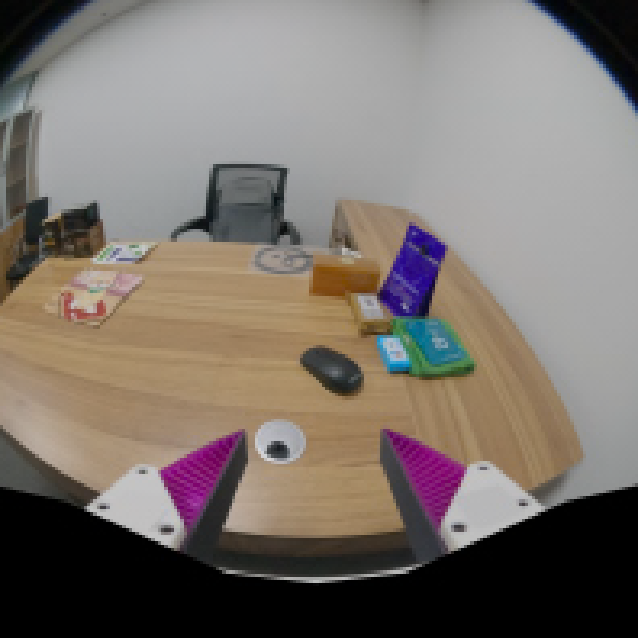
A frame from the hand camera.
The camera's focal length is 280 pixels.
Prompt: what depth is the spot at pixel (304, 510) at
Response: Looks like 11.0 in.

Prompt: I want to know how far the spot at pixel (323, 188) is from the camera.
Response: Around 66.6 in.

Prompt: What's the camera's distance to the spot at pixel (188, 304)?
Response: Looks like 21.7 in.

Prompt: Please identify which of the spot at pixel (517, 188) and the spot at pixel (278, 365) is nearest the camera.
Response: The spot at pixel (278, 365) is nearer.

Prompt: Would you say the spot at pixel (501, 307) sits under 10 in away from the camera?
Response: no

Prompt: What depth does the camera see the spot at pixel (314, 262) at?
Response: Roughly 24.0 in.

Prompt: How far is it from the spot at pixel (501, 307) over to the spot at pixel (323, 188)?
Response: It's about 53.0 in.

